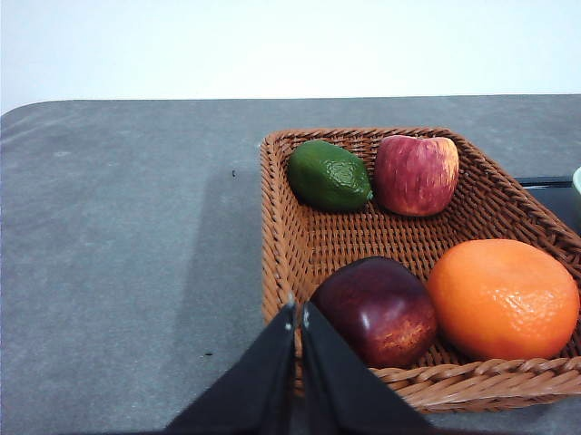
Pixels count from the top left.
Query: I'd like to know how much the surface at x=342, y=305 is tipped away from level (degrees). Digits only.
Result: 37
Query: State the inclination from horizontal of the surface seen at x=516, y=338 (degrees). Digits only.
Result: 65
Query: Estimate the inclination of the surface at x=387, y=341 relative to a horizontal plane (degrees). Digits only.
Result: 56
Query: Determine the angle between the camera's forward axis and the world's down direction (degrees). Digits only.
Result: 57
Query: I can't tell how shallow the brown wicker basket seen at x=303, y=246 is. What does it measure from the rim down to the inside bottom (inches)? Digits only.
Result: 2.2
